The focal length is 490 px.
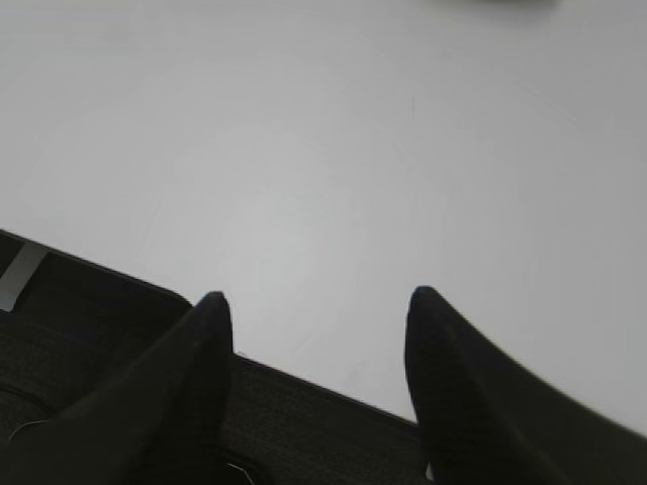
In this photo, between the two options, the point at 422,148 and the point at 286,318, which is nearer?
the point at 286,318

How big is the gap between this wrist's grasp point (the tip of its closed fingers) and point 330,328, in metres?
0.203

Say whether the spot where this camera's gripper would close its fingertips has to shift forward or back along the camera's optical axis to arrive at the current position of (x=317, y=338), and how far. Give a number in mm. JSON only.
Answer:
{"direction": "forward", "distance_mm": 196}

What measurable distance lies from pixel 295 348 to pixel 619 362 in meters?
0.198

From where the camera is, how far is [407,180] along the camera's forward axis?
1.205 ft

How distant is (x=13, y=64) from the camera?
0.433 m

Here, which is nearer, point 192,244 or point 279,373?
point 279,373

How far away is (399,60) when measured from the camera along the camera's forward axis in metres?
0.420

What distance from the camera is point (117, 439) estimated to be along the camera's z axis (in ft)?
0.213

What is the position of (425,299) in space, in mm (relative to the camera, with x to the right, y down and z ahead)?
(22, 17, 111)

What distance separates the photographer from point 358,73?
0.415 m

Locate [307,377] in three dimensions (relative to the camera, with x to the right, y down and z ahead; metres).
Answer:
(-0.011, 0.095, 0.306)

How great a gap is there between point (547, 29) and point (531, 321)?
10.34 inches

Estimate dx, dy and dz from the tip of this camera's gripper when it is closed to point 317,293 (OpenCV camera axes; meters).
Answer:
(-0.004, 0.021, 0.209)

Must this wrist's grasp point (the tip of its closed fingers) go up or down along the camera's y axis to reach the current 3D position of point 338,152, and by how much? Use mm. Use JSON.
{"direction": "up", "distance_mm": 81}

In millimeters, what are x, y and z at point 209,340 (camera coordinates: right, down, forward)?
(-23, 23, 99)

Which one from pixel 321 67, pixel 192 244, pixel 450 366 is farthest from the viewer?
pixel 321 67

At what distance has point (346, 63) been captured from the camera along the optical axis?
42.1cm

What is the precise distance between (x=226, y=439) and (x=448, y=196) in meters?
0.735

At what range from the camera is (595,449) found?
61mm

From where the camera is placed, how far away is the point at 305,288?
332 millimetres

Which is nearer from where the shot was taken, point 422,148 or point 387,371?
point 387,371

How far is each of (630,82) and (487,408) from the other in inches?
16.60

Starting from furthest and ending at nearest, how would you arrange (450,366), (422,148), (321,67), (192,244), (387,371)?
(321,67) > (422,148) > (192,244) > (387,371) > (450,366)

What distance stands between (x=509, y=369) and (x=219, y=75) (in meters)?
0.387

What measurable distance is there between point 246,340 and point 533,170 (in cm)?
23.9

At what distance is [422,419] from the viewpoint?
0.108 metres
